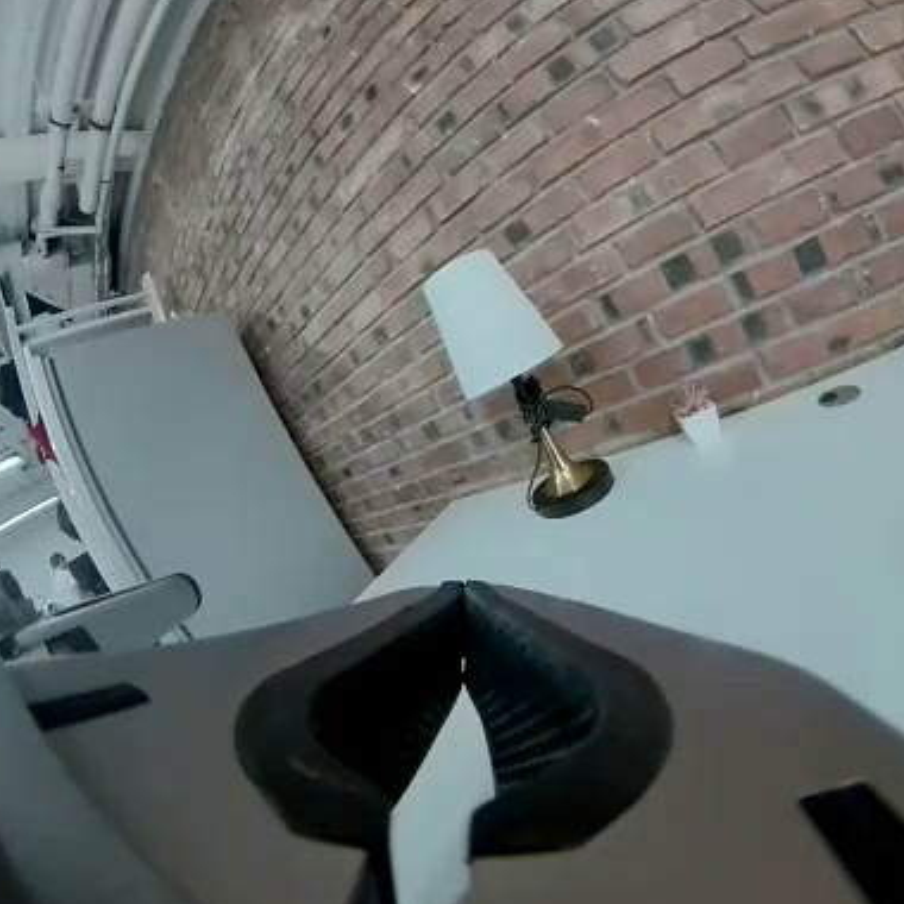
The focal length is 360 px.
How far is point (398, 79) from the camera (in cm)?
53.0
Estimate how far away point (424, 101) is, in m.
0.527
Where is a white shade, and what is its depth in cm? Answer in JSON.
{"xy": [491, 327], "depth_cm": 44.9}
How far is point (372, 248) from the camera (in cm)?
68.8
